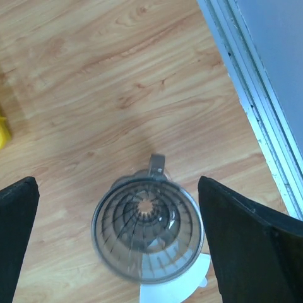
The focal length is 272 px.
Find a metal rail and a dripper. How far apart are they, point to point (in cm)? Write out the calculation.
Metal rail: pixel (263, 120), depth ≈ 45.4 cm
Dripper: pixel (147, 228), depth ≈ 30.1 cm
Gap in the image plane ≈ 25.3 cm
Depth gap = 45.4 - 30.1 = 15.3 cm
Distance = sqrt(gap in the image plane^2 + depth gap^2) = sqrt(25.3^2 + 15.3^2) = 29.6 cm
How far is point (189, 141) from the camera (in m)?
0.452
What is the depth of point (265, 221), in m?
0.083
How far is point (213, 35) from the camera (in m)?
0.440
